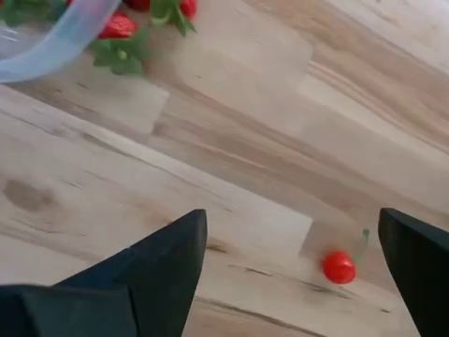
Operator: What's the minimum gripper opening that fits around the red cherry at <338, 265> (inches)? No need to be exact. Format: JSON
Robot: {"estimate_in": 1}
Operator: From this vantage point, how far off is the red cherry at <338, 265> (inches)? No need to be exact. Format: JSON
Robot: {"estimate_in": 9}
